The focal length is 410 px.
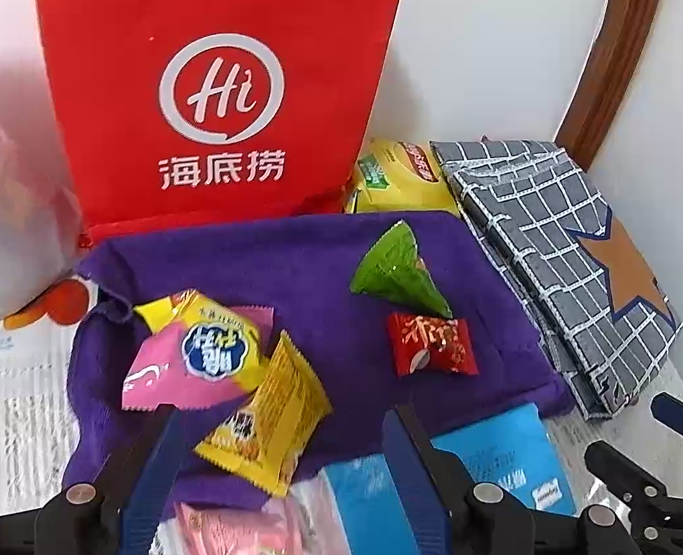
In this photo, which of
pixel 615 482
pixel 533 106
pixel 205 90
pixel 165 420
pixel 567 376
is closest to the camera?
pixel 165 420

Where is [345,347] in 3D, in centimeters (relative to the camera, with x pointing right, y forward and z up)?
(0.3, 31.2, -5.3)

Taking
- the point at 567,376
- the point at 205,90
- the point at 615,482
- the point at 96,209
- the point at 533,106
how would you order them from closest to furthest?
the point at 615,482, the point at 205,90, the point at 96,209, the point at 567,376, the point at 533,106

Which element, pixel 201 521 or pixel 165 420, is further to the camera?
pixel 201 521

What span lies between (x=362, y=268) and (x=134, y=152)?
7.86 inches

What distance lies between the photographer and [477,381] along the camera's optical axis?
0.312m

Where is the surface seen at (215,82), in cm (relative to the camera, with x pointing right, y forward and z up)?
(-7.8, 23.8, 12.9)

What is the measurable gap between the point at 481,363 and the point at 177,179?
28.1cm

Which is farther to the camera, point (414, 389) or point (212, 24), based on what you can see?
point (414, 389)

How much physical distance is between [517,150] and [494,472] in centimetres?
41.1

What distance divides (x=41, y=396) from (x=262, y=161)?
0.790 feet

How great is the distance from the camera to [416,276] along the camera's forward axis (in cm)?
32.7

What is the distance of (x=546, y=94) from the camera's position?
0.533m

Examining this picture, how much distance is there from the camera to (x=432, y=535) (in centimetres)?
7.2

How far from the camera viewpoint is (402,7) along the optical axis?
36.3 cm

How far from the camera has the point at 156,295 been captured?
305mm

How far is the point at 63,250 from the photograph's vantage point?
28.3cm

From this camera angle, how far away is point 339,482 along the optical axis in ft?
0.628

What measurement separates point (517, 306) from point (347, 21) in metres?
0.261

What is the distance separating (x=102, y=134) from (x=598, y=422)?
472 mm

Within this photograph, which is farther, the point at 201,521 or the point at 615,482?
the point at 201,521

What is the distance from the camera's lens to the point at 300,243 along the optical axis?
358 millimetres

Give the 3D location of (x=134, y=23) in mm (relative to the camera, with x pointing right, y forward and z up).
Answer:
(-112, 184, 152)
